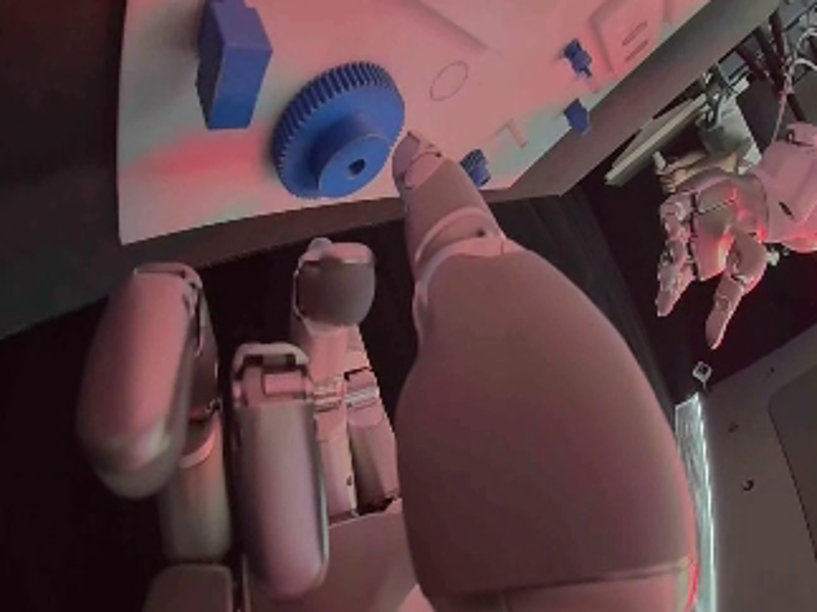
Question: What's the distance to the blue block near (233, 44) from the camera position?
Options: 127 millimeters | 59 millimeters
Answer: 59 millimeters

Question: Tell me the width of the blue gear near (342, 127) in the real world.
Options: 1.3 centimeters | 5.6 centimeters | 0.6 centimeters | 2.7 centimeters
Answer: 5.6 centimeters

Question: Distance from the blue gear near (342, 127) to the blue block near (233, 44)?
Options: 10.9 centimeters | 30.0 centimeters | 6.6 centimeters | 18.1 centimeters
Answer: 6.6 centimeters

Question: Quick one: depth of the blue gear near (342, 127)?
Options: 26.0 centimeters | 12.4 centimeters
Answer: 12.4 centimeters

